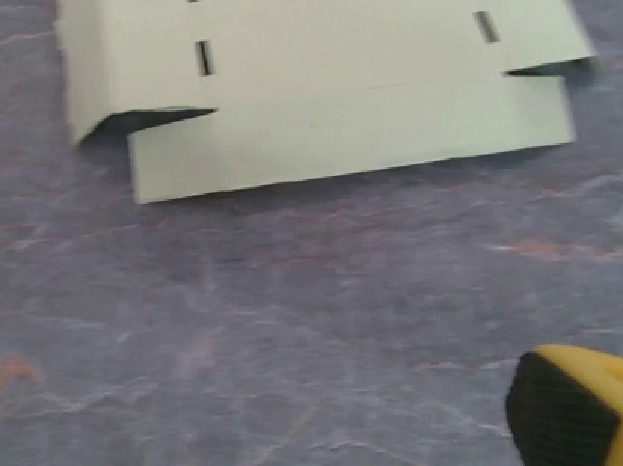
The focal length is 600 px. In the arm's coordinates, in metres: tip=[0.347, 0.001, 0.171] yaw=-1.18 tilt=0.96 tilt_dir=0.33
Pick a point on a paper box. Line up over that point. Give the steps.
Paper box: pixel (320, 47)
Going straight down, the gripper lands at: (205, 437)
Gap right in the image ≈ 0.051 m
Gap up in the image ≈ 0.171 m
Image right, in the arm's axes = (cos(yaw), sin(yaw)) = (cos(-1.18), sin(-1.18)) = (0.381, -0.925)
Image up, in the arm's axes = (-sin(yaw), cos(yaw)) = (0.925, 0.381)
Move = gap right × image right + gap up × image up = 0.051 × (0.381, -0.925) + 0.171 × (0.925, 0.381) = (0.178, 0.018) m
Goal = tip + move = (0.347, 0.001) + (0.178, 0.018) = (0.525, 0.019) m
Length of the move = √(0.178² + 0.018²) = 0.179 m
Lined up to begin with (within 0.02 m)? 0.179 ≥ 0.02, so no
